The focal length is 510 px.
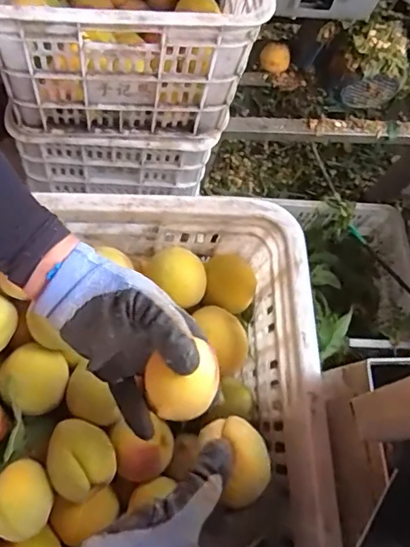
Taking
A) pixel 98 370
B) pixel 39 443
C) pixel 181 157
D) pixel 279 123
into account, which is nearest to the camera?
pixel 98 370

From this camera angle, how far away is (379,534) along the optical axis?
0.352 m

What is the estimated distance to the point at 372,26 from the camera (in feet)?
3.414

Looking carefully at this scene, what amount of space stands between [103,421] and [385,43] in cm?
94.2

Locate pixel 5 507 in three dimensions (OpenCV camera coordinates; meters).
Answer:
(-0.165, 0.188, 0.444)

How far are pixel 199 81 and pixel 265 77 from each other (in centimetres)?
59.0

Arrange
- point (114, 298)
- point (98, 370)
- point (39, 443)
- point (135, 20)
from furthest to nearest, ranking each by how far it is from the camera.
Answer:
point (135, 20)
point (39, 443)
point (98, 370)
point (114, 298)

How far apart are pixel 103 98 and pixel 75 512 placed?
0.505 metres

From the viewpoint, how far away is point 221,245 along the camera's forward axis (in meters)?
0.575

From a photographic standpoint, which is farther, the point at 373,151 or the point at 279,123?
the point at 373,151

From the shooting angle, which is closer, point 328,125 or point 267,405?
point 267,405

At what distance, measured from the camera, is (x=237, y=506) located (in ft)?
1.347

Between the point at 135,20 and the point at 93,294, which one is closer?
the point at 93,294

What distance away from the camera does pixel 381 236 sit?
4.498 ft

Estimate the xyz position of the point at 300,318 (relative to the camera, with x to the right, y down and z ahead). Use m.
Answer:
(0.082, 0.037, 0.473)

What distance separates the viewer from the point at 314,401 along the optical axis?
45.6 cm

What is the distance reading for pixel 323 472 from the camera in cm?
44.7

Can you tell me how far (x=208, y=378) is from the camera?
15.31 inches

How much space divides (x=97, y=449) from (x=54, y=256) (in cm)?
18.7

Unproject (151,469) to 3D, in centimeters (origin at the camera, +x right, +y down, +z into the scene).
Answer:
(-5.3, 18.0, 51.5)

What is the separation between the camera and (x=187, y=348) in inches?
14.55

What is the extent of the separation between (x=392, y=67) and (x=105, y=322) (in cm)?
94.3

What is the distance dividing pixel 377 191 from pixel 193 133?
3.280 ft
